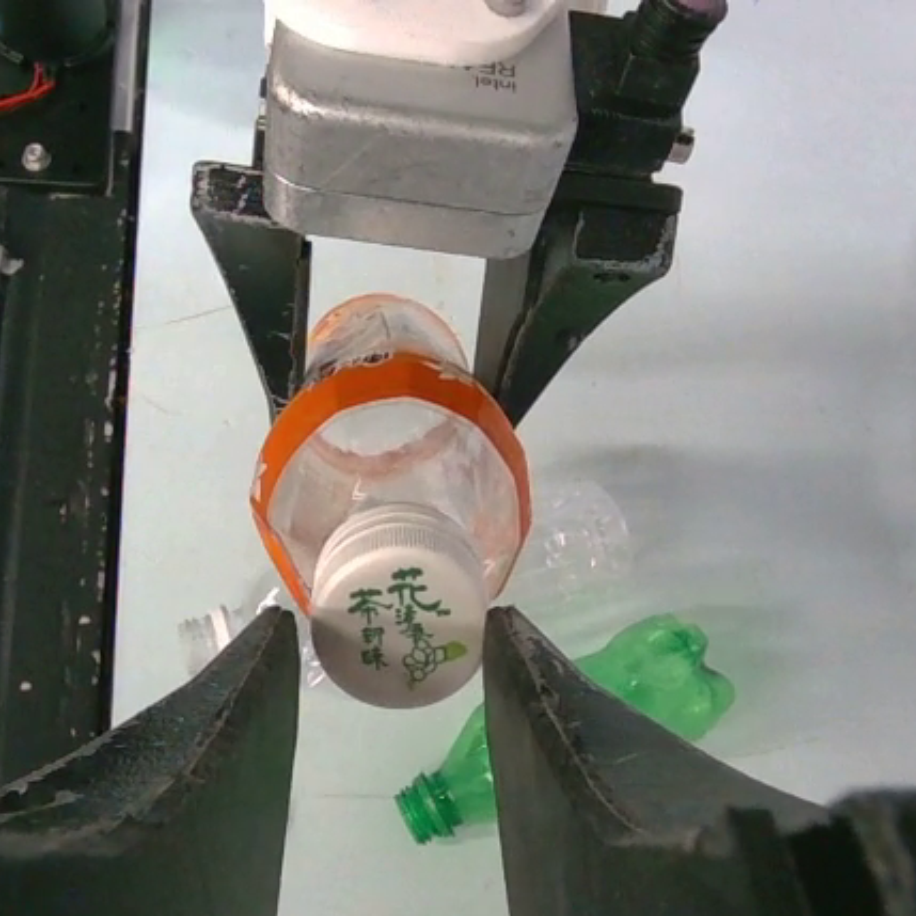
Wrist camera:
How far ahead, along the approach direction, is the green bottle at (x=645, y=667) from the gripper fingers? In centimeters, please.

12.8 centimeters

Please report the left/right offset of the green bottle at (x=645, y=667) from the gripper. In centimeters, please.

Right 11.5 centimeters

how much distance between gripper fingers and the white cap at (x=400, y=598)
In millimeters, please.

7 millimeters

